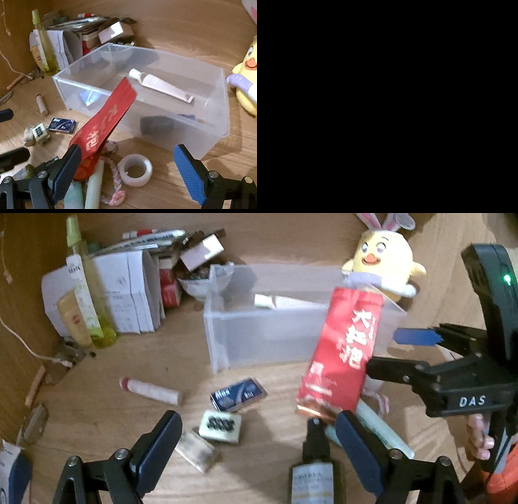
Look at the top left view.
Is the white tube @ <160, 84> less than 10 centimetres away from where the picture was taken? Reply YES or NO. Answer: NO
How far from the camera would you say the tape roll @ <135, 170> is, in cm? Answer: 16 centimetres
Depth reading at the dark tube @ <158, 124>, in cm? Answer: 15 centimetres
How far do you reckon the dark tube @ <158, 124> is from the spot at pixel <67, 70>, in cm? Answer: 18 centimetres
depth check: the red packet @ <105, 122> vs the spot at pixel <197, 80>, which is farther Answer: the spot at pixel <197, 80>
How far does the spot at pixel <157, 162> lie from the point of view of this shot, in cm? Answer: 17 centimetres
